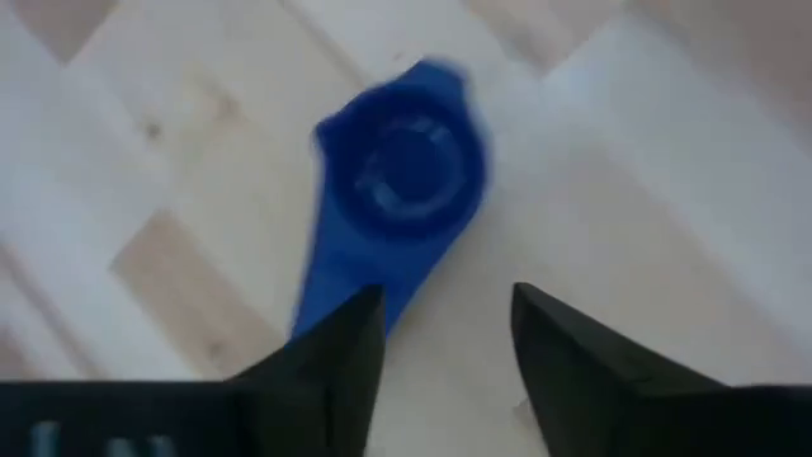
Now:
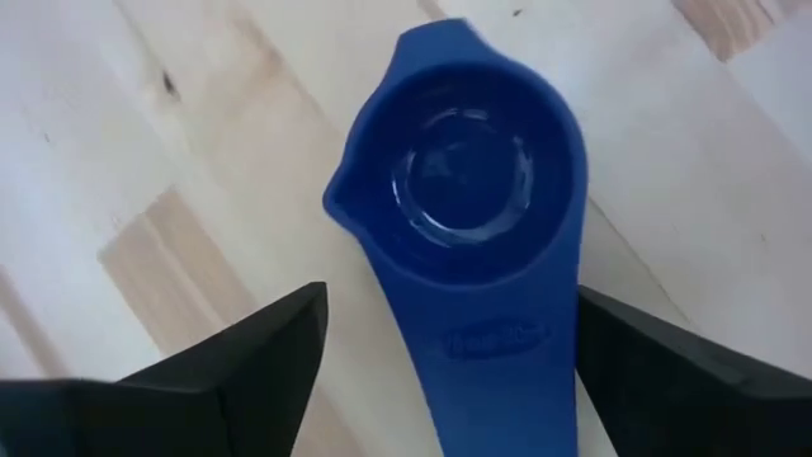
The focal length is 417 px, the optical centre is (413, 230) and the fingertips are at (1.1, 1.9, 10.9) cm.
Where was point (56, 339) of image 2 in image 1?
[85, 335]
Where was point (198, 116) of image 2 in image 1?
[177, 151]
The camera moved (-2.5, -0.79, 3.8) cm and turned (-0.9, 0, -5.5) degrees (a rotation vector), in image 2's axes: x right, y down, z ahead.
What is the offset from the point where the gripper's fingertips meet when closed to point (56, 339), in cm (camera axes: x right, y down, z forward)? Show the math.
Match in image 1: (85, 335)
Lens distortion: small
Without the rotation = (85, 335) rotated by (0.9, 0, 5.5) degrees = (78, 296)
Shift in y = 296 − 339 = -43 px
Pixels from centre = 296 − 230 = 66 px
Depth = (focal length × move down − pixels from centre × move ahead) / shift = (417 × (-0.79) − 66 × 3.8) / (-43) = (-329.43 − 250.8) / (-43) = -580.23 / (-43) = 13.5 cm
Right of the camera ≈ -11.7 cm
Down from the camera ≈ 3.6 cm
Offset = (right, down, depth) − fingertips = (-11.7, 3.6, 13.5) − (1.1, 1.9, 10.9) = (-12.8, 1.7, 2.6) cm
Between the fingers? no
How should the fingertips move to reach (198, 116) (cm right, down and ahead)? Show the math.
Match in image 1: (177, 151)
Lens distortion: small, but the shift is too small to rely on once the turn is undone
Depth by eye ≈ 12.2 cm
Right of the camera = (x − centre x) × depth / focal length = (198 − 413) × 12.2 / 417 = -6.3 cm
Down from the camera = (y − centre y) × depth / focal length = (116 − 230) × 12.2 / 417 = -3.3 cm
Offset = (right, down, depth) − fingertips = (-6.3, -3.3, 12.2) − (1.1, 1.9, 10.9) = (-7.4, -5.2, 1.3) cm
Between the fingers? no
